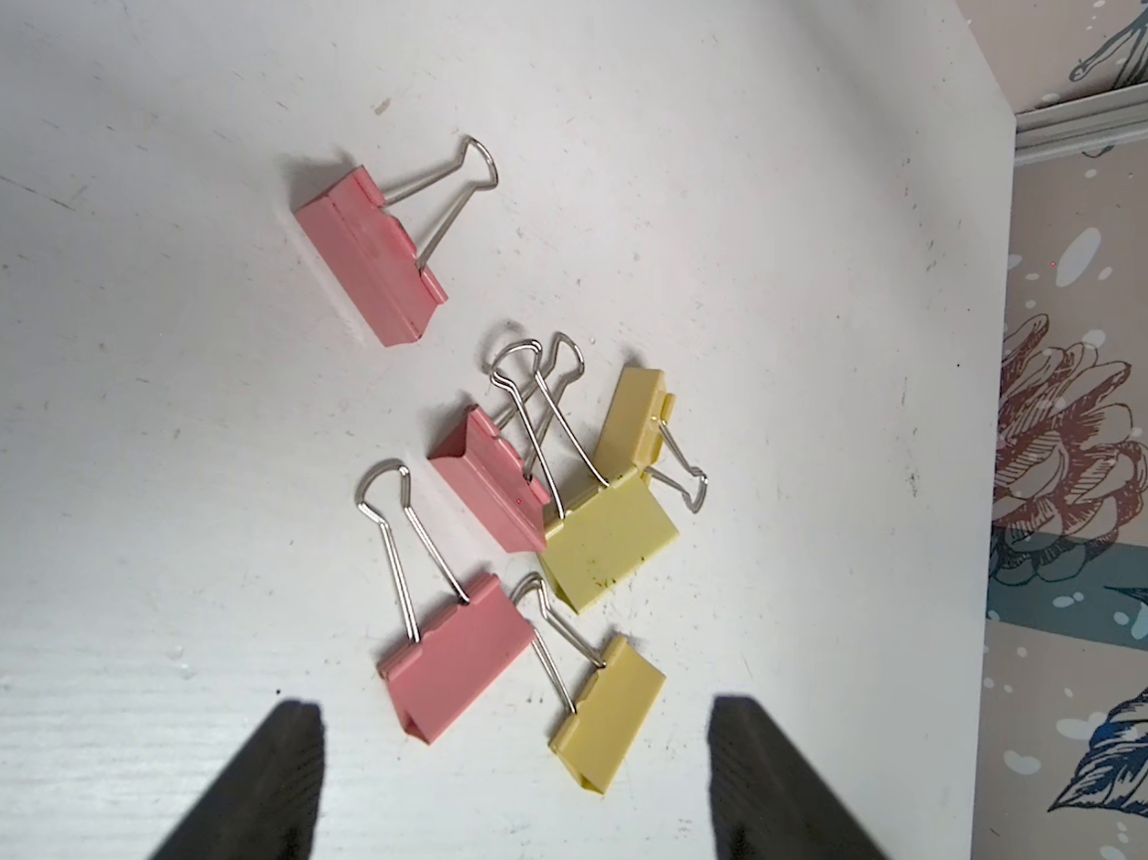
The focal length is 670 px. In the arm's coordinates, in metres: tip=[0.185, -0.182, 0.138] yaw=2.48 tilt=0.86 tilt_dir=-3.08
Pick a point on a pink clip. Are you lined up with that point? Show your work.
Pink clip: at (361, 240)
Spot straight below the gripper: (221, 553)
Error right in the picture ≈ 0.034 m
Error up in the picture ≈ 0.087 m
Picture right, in the arm's axes = (cos(yaw), sin(yaw)) = (cos(2.48), sin(2.48)) = (-0.789, 0.614)
Picture up, in the arm's axes = (-sin(yaw), cos(yaw)) = (-0.614, -0.789)
Move = error right · picture right + error up · picture up = 0.034 · (-0.789, 0.614) + 0.087 · (-0.614, -0.789) = (-0.080, -0.048) m
New position = tip + move = (0.185, -0.182) + (-0.080, -0.048) = (0.105, -0.230) m
Distance to move = √((-0.080)² + (-0.048)²) = 0.093 m
Lined up (within 0.02 m)? 0.093 ≥ 0.02, so no
